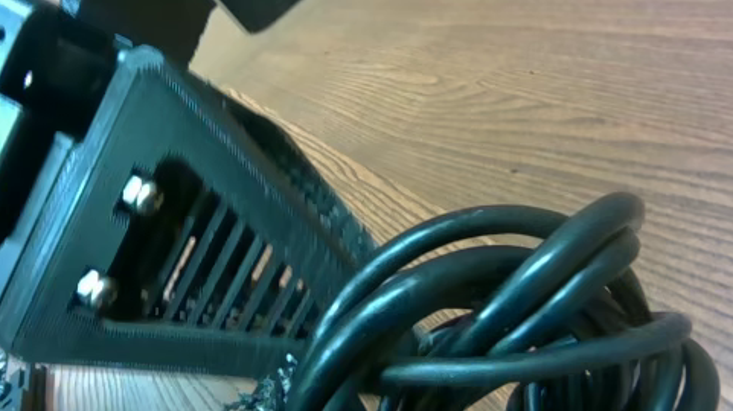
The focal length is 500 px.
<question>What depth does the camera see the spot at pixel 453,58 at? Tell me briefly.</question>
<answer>The depth at the spot at pixel 453,58 is 51.5 centimeters.</answer>
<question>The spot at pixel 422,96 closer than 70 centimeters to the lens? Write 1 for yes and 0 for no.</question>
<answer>1</answer>
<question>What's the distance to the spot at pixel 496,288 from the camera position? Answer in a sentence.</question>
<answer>In this image, the depth of the spot at pixel 496,288 is roughly 7.7 centimeters.</answer>
